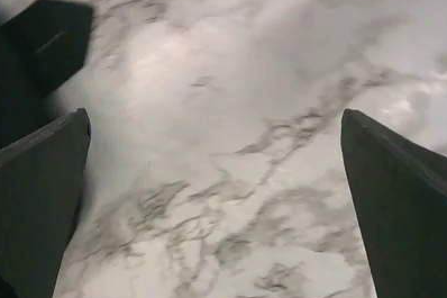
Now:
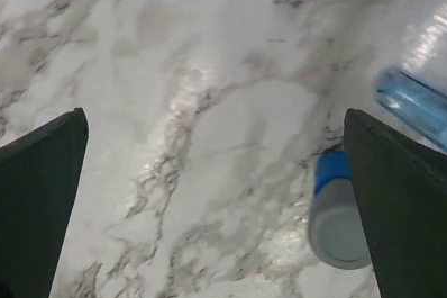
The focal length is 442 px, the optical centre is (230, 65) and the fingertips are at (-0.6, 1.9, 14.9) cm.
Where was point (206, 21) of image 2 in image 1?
[421, 6]
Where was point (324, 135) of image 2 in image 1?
out of view
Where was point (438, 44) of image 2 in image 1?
out of view
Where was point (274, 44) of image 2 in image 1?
out of view
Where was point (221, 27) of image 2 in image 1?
[433, 18]
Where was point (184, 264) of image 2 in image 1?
[273, 218]
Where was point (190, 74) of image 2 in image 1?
[378, 47]
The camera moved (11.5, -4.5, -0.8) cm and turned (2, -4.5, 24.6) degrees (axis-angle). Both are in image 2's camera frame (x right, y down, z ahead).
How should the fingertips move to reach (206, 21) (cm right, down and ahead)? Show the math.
In image 1: (421, 6)
Lens distortion: small
Without the rotation = (421, 6) rotated by (-2, 4.5, -24.6) degrees = (421, -64)
Disparity in x = 421 - 206 = 215 px
Pixels from centre = 421 - 230 = 191 px
Depth = (focal length × move right - pixels from centre × move ahead) / disparity = (442 × 11.5 - 191 × (-0.8)) / 215 = (5083 - (-152.8)) / 215 = 5235.8 / 215 = 24.4 cm
Right of the camera = (x - centre x) × depth / focal length = (206 - 230) × 24.4 / 442 = -1.3 cm
Down from the camera = (y - centre y) × depth / focal length = (21 - 65) × 24.4 / 442 = -2.4 cm
From the fingertips = (right, down, depth) - fingertips = (-1.3, -2.4, 24.4) - (-0.6, 1.9, 14.9) = (-0.7, -4.3, 9.5) cm
Would the fingertips close on that exact spot? no
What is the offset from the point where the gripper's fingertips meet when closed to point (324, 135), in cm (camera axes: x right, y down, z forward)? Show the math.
In image 1: out of view, so can't triangulate
Estimated depth ≈ 24.2 cm
Right of the camera = (x - centre x) × depth / focal length = (324 - 230) × 24.2 / 442 = 5.1 cm
Down from the camera = (y - centre y) × depth / focal length = (135 - 65) × 24.2 / 442 = 3.8 cm
From the fingertips = (right, down, depth) - fingertips = (5.1, 3.8, 24.2) - (-0.6, 1.9, 14.9) = (5.7, 1.9, 9.3) cm
Would the fingertips close on that exact spot? no
